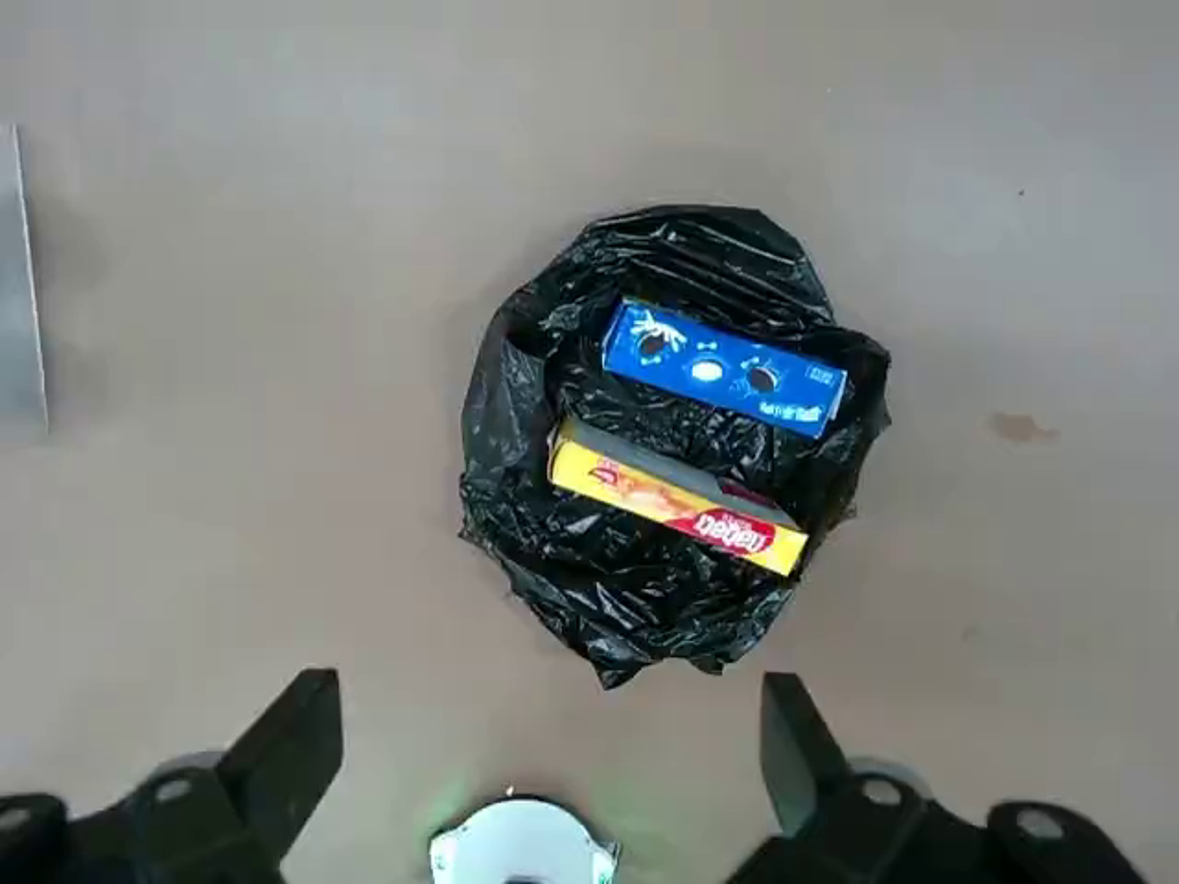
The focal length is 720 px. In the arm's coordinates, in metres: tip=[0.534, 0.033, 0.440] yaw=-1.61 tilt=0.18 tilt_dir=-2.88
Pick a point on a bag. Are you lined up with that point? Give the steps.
Bag: pixel (608, 590)
Where the gripper would land: (562, 359)
Gap right in the image ≈ 0.037 m
Gap up in the image ≈ -0.191 m
Image right, in the arm's axes = (cos(yaw), sin(yaw)) = (cos(-1.61), sin(-1.61)) = (-0.039, -0.999)
Image up, in the arm's axes = (-sin(yaw), cos(yaw)) = (0.999, -0.039)
Move = gap right * image right + gap up * image up = 0.037 * (-0.039, -0.999) + (-0.191) * (0.999, -0.039) = (-0.192, -0.030) m
Target = tip + move = (0.534, 0.033) + (-0.192, -0.030) = (0.342, 0.003) m
Length of the move = sqrt((-0.192)^2 + (-0.030)^2) = 0.194 m
Lined up (within 0.02 m)? 0.194 >= 0.02, so no
